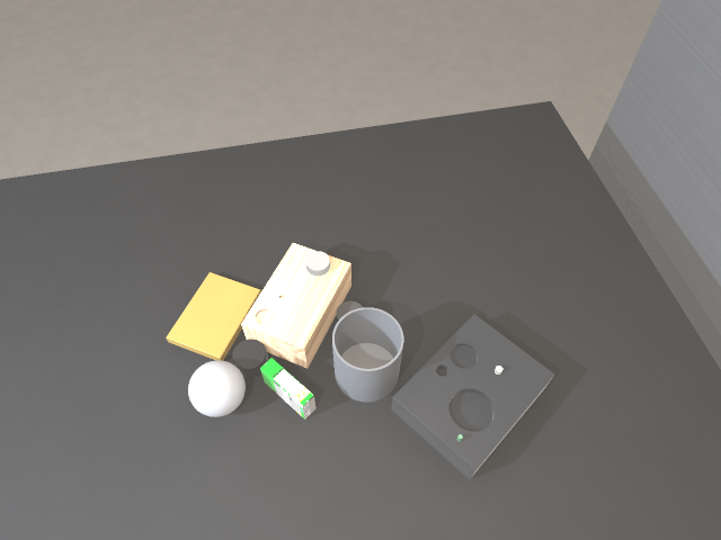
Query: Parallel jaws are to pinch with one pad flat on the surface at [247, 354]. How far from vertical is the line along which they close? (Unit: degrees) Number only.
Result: 0
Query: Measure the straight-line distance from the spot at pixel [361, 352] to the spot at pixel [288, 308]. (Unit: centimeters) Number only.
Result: 9
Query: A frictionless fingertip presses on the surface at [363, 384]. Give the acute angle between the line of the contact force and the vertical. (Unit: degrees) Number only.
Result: 90
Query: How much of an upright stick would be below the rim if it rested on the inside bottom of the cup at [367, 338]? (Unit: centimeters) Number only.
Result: 7
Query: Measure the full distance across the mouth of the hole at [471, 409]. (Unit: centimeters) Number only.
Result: 4
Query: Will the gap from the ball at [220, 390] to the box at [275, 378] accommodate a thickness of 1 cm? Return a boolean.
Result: True
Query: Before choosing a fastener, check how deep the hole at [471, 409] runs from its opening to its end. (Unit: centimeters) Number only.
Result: 1
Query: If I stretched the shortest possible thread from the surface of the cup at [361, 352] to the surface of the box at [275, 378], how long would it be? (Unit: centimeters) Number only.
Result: 3
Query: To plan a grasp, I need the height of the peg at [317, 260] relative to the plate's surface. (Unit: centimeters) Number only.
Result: 1
